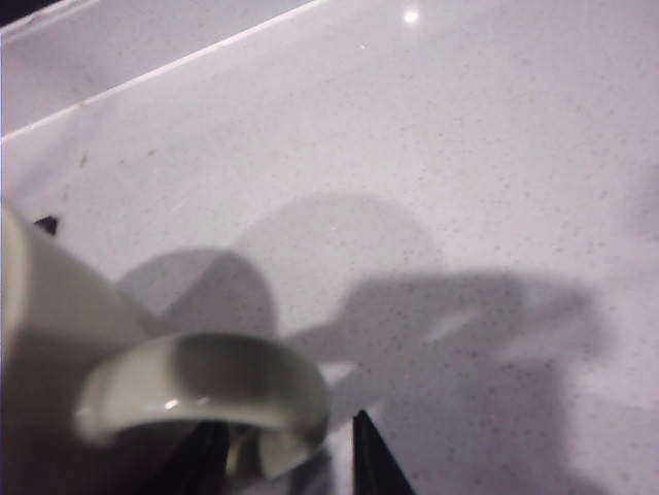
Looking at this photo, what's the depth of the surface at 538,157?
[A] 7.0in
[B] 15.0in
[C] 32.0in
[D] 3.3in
A

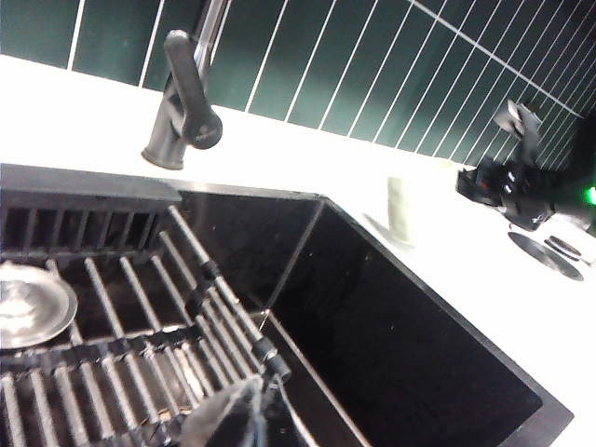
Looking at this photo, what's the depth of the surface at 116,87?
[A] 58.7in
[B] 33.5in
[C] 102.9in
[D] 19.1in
D

